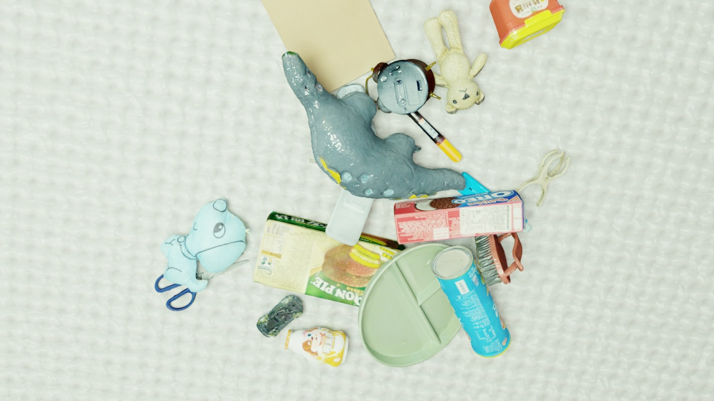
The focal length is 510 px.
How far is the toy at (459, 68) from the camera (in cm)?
79.3
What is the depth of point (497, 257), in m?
0.794
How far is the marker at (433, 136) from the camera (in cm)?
84.5
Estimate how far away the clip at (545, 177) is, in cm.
85.8
